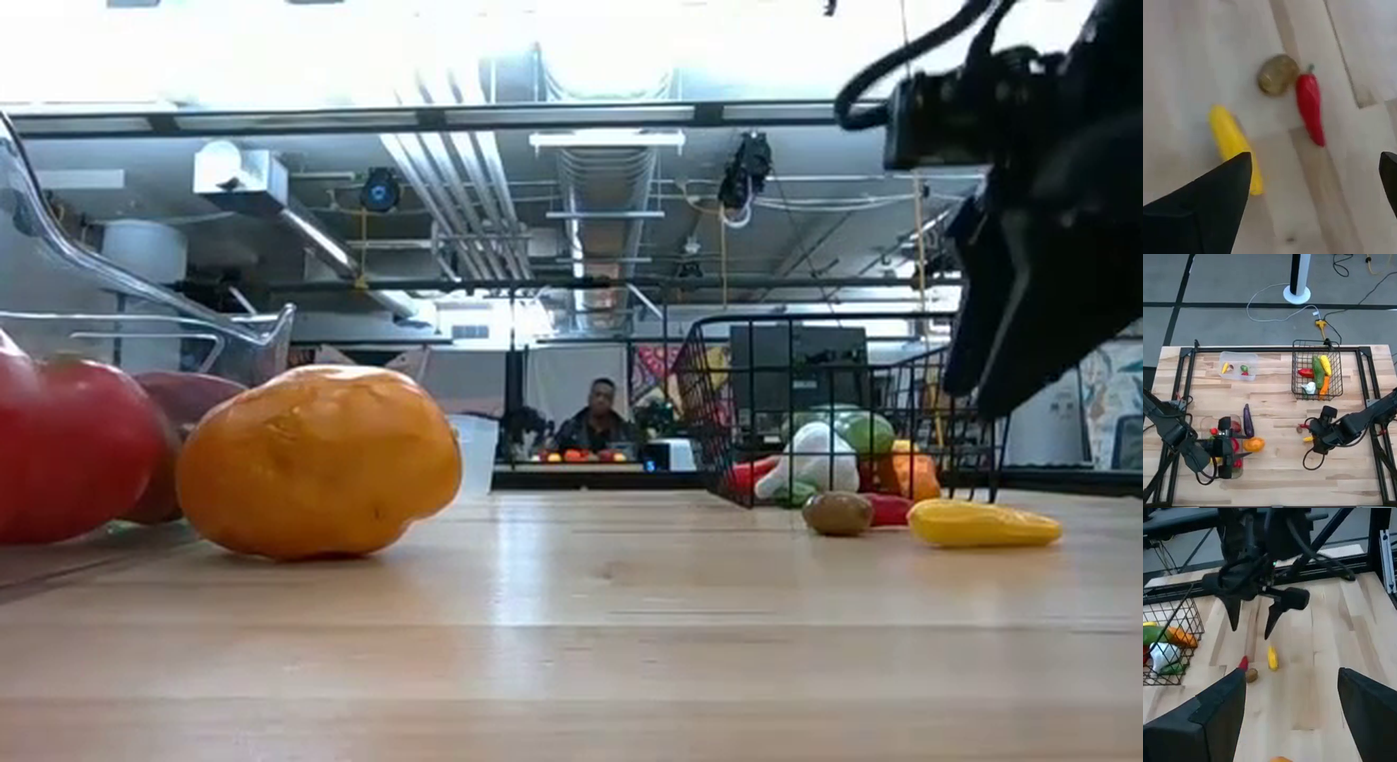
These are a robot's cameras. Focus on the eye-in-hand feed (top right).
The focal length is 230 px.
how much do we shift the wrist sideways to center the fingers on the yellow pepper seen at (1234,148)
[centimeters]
5.2 cm to the left.

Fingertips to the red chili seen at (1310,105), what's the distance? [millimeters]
approx 60 mm

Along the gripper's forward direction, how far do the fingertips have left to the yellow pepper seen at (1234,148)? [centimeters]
Roughly 3.5 cm.

